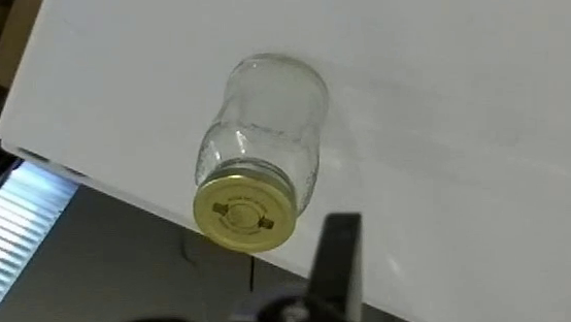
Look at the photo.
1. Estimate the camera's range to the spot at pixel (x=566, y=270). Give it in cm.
Close to 70.6 centimeters.
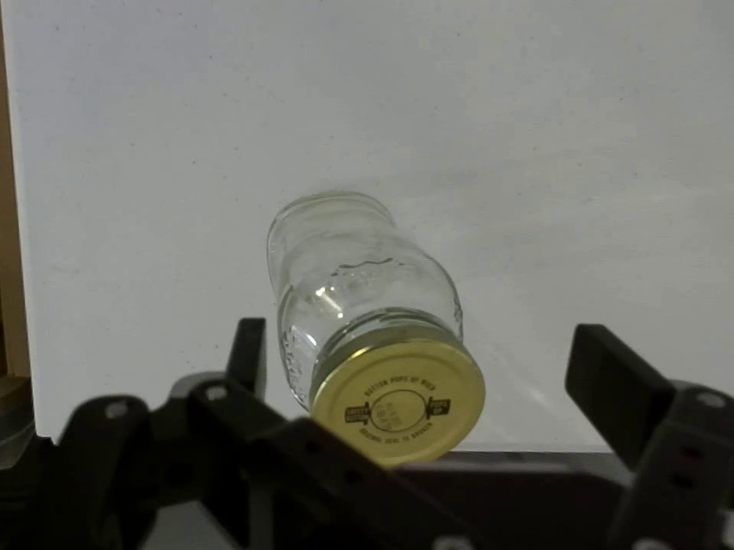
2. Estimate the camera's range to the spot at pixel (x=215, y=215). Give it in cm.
Close to 34.3 centimeters.
